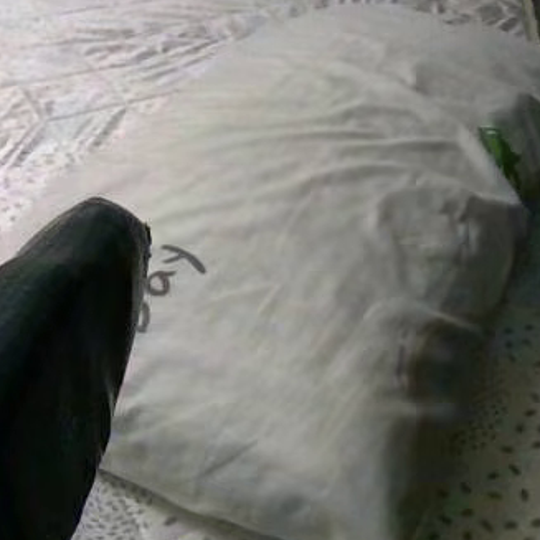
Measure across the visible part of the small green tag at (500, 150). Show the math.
Physical size ≈ 4.7 cm
Opposite edges: (484, 128), (519, 176)
Size in pixels = √((519 - 484)² + (176 - 128)²) = 59 px
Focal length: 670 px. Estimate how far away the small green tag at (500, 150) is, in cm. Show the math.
Depth = focal length × physical size / size in pixels = 670 × 4.7 / 59 = 53.4 cm
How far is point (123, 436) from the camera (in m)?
0.37
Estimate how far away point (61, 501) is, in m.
0.07
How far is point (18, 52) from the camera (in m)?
0.87
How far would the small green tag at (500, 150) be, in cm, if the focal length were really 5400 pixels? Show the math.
Depth = focal length × physical size / size in pixels = 5400 × 4.7 / 59 = 430.2 cm
